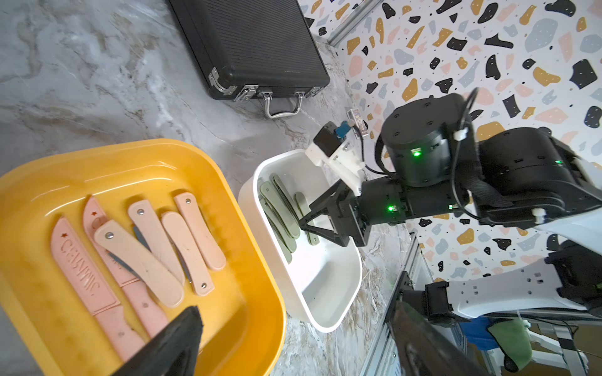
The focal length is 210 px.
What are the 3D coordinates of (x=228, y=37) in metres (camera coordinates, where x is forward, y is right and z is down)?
(0.297, -0.097, -0.208)

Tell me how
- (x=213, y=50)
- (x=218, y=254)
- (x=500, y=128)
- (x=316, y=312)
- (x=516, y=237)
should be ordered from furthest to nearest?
1. (x=516, y=237)
2. (x=500, y=128)
3. (x=316, y=312)
4. (x=213, y=50)
5. (x=218, y=254)

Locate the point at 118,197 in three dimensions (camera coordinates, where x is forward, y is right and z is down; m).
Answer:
(0.215, -0.182, 0.002)

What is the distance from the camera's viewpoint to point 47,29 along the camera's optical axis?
0.693 ft

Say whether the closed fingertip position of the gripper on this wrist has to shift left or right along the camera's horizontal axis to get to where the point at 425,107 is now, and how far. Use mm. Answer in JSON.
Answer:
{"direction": "right", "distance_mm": 121}

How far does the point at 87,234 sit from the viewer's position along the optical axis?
0.632 ft

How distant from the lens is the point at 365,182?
0.277 meters

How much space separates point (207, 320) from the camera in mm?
243

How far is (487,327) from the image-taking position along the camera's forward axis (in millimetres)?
841

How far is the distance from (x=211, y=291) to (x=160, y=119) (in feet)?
0.681

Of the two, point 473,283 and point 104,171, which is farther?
point 473,283

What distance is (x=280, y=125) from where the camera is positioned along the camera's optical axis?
42.2 centimetres

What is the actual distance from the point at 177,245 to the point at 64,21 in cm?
25.1

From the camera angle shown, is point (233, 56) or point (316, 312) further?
point (316, 312)

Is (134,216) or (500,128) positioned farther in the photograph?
(500,128)

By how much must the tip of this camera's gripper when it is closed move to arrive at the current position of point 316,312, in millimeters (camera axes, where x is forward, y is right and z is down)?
(238, 30, 123)

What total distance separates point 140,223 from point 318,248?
283mm

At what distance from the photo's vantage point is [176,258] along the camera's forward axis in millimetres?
230

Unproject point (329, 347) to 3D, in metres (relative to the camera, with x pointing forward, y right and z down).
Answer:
(0.367, 0.055, 0.247)

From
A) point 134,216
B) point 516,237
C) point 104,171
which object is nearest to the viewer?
point 104,171

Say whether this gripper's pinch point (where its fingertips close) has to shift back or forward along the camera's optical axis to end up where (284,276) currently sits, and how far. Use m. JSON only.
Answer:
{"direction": "forward", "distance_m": 0.178}

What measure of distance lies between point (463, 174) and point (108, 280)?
1.125ft

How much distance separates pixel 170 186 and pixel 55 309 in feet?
0.436

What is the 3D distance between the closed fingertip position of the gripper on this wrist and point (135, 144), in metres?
0.189

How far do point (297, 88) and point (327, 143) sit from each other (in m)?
0.211

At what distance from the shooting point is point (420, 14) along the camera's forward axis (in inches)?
24.88

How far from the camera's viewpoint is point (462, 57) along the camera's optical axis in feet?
1.977
